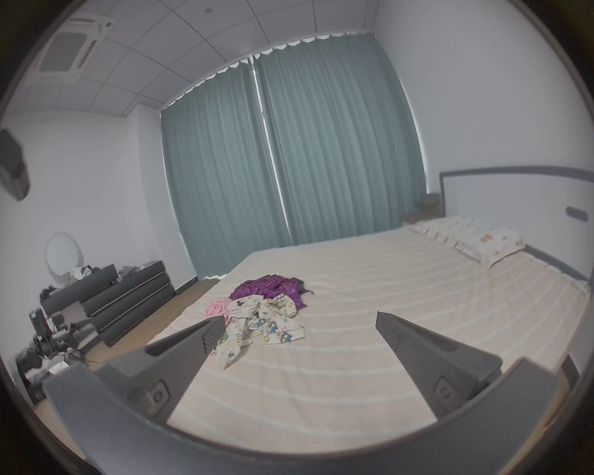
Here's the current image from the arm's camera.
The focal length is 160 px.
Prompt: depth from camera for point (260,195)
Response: 177.4 centimetres

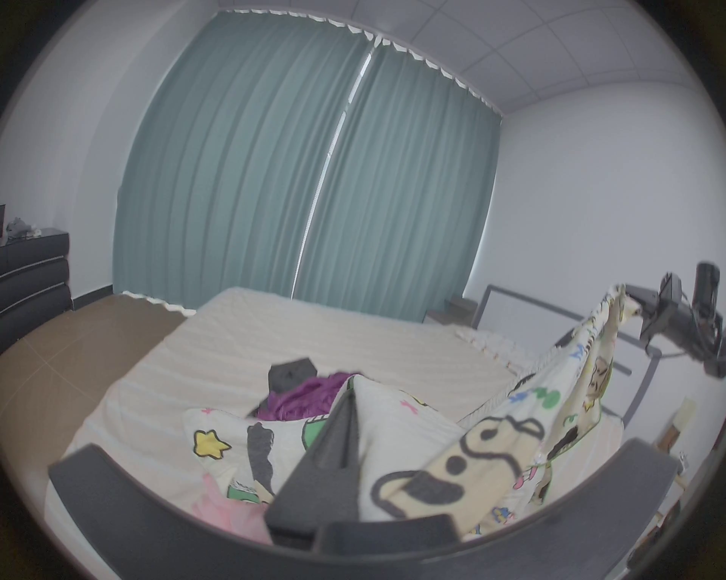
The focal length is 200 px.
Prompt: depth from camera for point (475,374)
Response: 81.7 centimetres

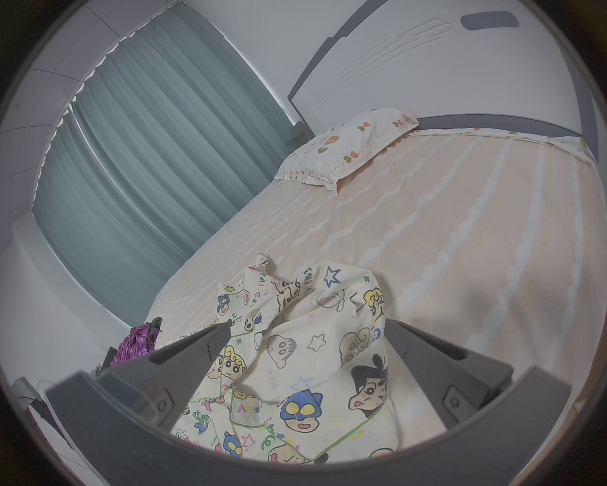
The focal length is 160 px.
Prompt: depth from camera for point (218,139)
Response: 117.1 centimetres

